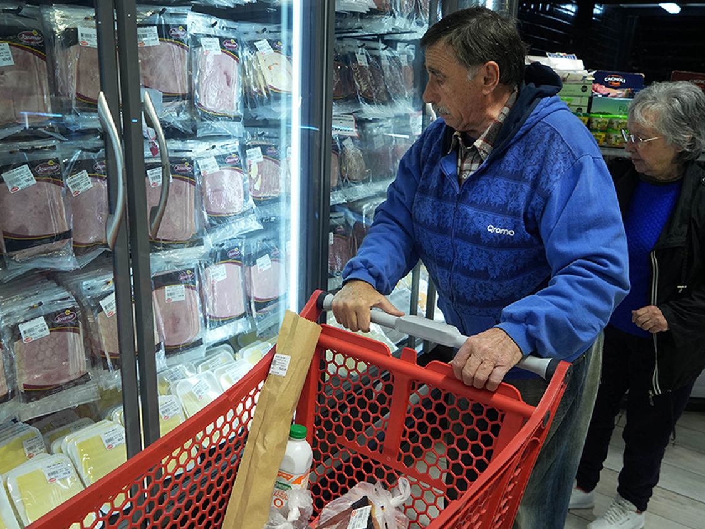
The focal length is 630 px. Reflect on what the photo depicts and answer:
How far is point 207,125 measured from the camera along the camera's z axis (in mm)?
2200

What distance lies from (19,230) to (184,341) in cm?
72

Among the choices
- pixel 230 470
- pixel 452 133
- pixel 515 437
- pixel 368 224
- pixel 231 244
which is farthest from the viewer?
pixel 368 224

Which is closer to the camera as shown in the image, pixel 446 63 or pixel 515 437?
pixel 515 437

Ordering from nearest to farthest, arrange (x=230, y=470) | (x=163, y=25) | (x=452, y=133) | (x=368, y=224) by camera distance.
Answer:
(x=230, y=470) → (x=452, y=133) → (x=163, y=25) → (x=368, y=224)

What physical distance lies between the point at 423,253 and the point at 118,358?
3.44 ft

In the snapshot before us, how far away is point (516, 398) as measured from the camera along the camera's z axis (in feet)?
3.69

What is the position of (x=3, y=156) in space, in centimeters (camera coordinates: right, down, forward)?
(-94, -29, 165)

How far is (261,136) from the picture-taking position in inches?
96.0

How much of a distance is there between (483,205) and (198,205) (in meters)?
1.13

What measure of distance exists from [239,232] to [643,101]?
1517mm

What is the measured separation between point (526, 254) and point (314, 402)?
1.89 ft

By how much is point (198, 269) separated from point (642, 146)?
1632mm

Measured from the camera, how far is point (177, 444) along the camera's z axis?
105cm

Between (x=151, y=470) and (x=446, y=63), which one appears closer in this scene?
(x=151, y=470)

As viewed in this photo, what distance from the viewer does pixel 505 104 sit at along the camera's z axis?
1518 mm

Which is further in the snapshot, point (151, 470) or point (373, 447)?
point (373, 447)

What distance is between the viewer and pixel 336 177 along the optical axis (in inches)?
108

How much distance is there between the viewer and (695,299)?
7.31 ft

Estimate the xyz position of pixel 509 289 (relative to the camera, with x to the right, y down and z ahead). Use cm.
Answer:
(36, 6, 147)

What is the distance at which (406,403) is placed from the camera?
4.04 ft

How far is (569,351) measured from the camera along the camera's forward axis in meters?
1.22

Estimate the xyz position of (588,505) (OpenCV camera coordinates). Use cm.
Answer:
(97, 99, 262)
